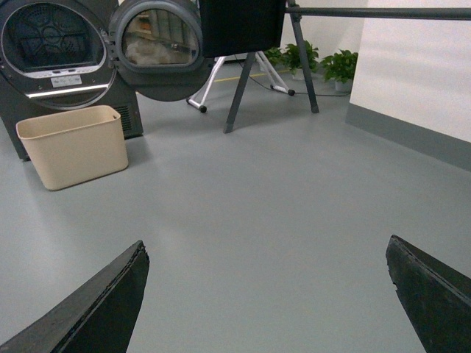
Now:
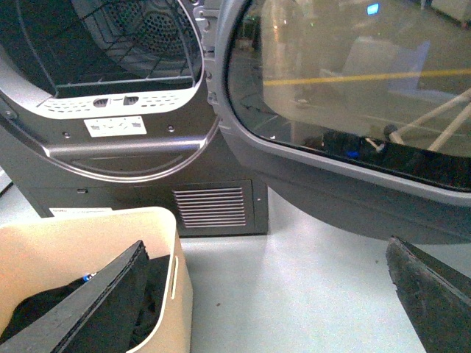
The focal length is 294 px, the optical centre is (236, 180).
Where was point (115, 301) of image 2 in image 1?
on the gripper
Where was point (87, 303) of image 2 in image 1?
on the gripper
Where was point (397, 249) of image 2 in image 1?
on the gripper
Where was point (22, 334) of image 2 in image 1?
on the gripper
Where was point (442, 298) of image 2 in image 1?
on the gripper
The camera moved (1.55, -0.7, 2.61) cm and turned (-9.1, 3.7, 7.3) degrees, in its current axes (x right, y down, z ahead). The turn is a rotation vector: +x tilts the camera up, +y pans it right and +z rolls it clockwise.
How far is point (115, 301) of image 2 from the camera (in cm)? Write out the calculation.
In image 1: it moves with the camera, so can't triangulate
Estimated depth ≈ 7.8 cm
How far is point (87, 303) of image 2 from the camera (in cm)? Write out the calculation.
In image 1: it moves with the camera, so can't triangulate
Estimated depth ≈ 6.9 cm
